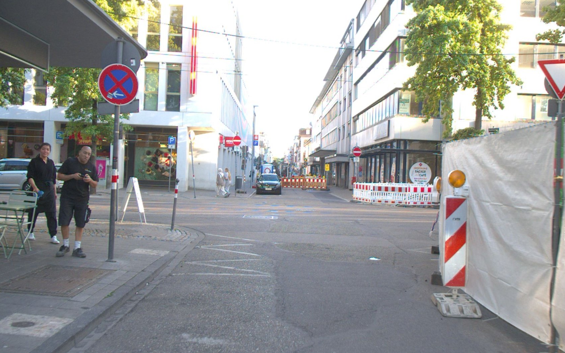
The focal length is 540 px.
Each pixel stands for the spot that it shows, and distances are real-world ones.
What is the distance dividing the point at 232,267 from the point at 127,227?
5.70 m

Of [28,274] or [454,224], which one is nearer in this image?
[454,224]

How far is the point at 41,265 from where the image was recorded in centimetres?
773

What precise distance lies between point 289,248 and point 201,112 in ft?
75.4

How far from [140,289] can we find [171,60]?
27.6m

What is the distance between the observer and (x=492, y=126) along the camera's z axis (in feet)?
109

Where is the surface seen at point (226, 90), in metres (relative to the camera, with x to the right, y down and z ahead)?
(-4.33, -6.32, 41.66)

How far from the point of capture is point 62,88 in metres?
26.9

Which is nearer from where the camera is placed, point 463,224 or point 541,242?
point 541,242

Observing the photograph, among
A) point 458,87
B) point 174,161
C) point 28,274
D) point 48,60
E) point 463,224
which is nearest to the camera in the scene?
point 463,224

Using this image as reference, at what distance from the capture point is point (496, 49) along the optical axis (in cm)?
3340

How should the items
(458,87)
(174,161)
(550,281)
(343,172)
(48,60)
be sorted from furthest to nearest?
(343,172)
(174,161)
(458,87)
(48,60)
(550,281)

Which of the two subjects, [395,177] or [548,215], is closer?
[548,215]

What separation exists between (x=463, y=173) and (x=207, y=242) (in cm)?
651

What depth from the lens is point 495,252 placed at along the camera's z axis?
18.8 ft

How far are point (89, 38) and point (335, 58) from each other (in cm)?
6418

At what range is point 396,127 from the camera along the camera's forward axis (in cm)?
3334

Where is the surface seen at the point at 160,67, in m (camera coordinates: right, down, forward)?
(-7.42, -6.34, 32.84)

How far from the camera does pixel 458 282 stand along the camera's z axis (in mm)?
6330

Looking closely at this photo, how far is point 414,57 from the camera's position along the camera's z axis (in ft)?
90.6

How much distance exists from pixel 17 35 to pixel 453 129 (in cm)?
2842

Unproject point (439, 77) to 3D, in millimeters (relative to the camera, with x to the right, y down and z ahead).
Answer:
(8600, -5195, 29337)

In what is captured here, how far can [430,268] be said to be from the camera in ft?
30.6
